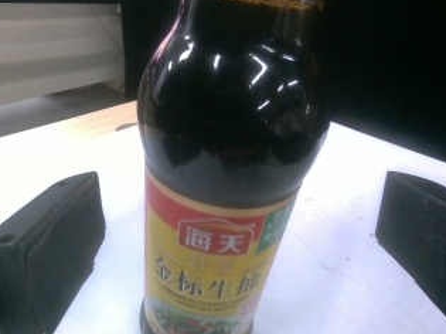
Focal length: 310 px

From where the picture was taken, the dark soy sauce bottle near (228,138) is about eight centimetres away.
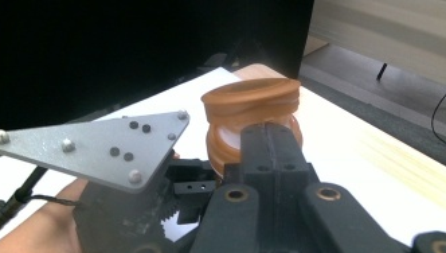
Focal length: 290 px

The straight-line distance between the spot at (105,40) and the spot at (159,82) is twenty-six centimetres.
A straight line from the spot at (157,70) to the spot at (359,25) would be one hundred centimetres long.
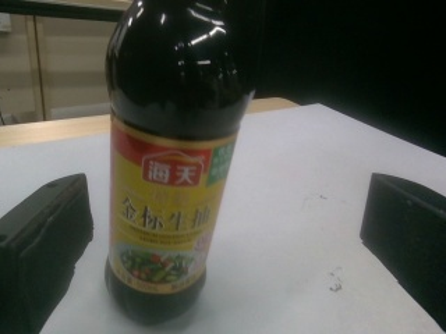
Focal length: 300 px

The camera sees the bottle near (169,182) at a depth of thirteen centimetres.
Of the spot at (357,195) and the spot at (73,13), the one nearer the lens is the spot at (357,195).
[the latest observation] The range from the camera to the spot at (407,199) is eight centimetres.
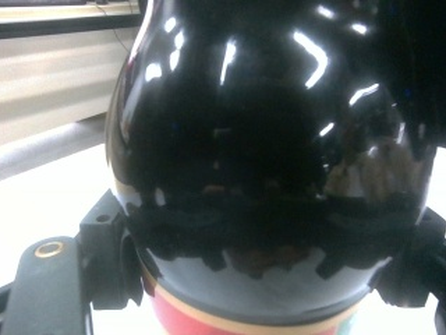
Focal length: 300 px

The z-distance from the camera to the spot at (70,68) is one hundred thirty-eight centimetres.
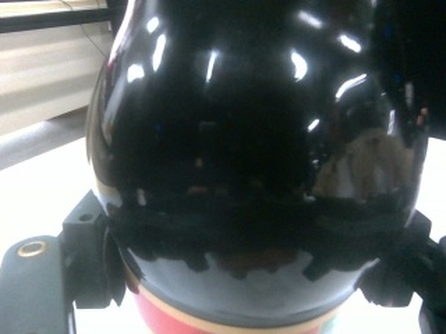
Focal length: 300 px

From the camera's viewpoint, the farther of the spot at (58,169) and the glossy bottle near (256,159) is the spot at (58,169).
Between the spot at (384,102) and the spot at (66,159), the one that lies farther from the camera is the spot at (66,159).
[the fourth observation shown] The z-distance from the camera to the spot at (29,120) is one hundred thirty-two centimetres.
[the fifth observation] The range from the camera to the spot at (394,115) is five centimetres.
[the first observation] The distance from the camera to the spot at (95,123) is forty-four centimetres.
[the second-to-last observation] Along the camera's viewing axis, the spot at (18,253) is twenty-three centimetres out.
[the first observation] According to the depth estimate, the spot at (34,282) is six centimetres from the camera.
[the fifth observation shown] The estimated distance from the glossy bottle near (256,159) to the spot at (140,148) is two centimetres.
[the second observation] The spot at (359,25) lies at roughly one hundred forty centimetres from the camera.
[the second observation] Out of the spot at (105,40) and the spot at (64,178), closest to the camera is the spot at (64,178).
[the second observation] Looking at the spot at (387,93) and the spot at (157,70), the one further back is the spot at (387,93).
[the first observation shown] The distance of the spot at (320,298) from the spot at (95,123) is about thirty-seven centimetres.
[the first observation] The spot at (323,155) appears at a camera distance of forty-two centimetres.
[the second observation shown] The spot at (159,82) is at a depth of one hundred fifteen centimetres.
